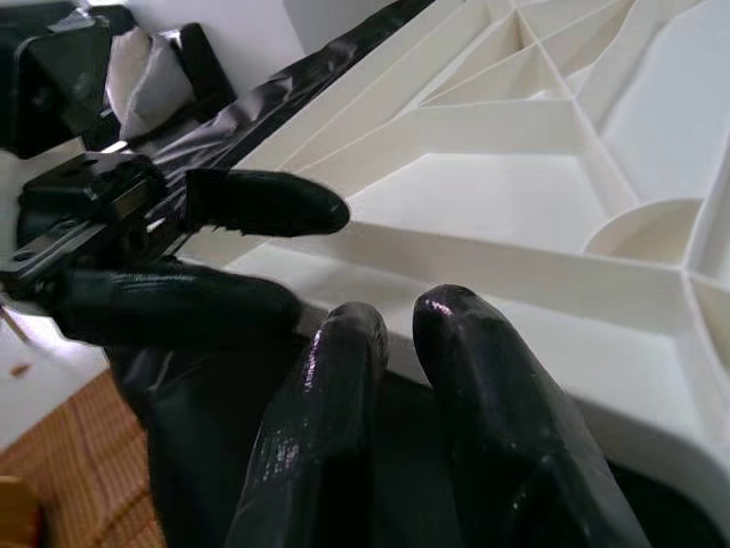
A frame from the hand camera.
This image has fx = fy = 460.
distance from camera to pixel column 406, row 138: 274 mm.
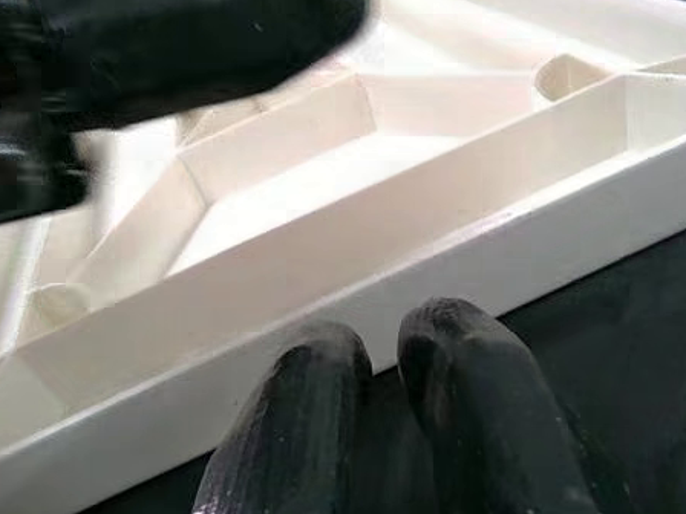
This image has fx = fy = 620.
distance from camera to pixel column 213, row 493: 62 mm.
